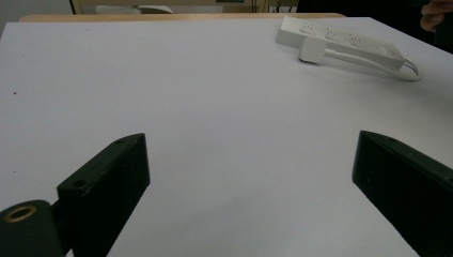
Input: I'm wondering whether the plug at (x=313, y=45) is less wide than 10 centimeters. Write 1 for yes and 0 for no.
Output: 1
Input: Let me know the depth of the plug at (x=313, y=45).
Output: 35.8 centimeters.
